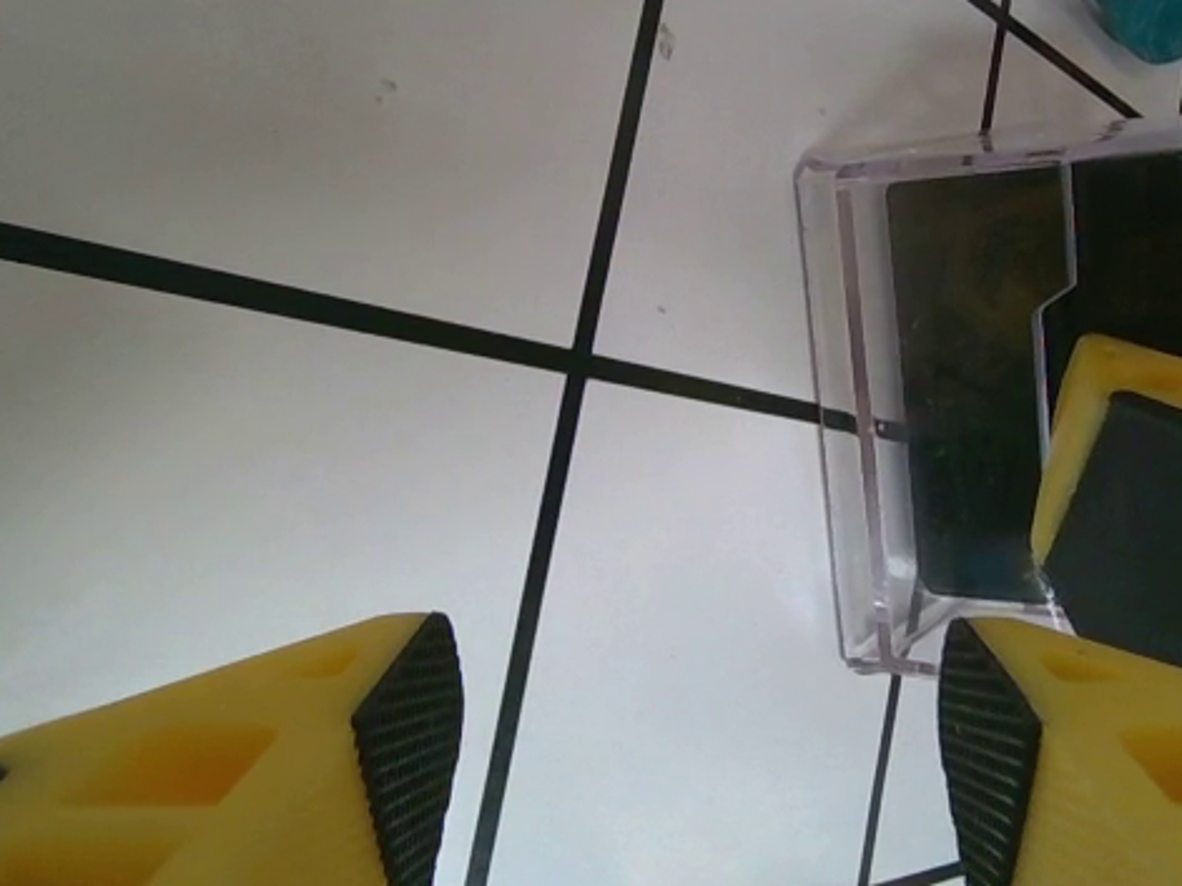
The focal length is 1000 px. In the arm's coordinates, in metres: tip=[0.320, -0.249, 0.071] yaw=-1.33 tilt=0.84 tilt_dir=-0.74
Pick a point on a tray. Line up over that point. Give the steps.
Tray: pixel (854, 420)
Where the gripper would land: (395, 530)
Error right in the image: about 0.100 m
Error up in the image: about 0.005 m
Image right, in the arm's axes = (cos(yaw), sin(yaw)) = (cos(-1.33), sin(-1.33)) = (0.238, -0.971)
Image up, in the arm's axes = (-sin(yaw), cos(yaw)) = (0.971, 0.238)
Move = error right * image right + error up * image up = 0.100 * (0.238, -0.971) + 0.005 * (0.971, 0.238) = (0.029, -0.096) m
Target = tip + move = (0.320, -0.249) + (0.029, -0.096) = (0.349, -0.345) m
Length of the move = sqrt(0.029^2 + (-0.096)^2) = 0.100 m
Lined up before the move (within 0.02 m)? 0.100 >= 0.02, so no
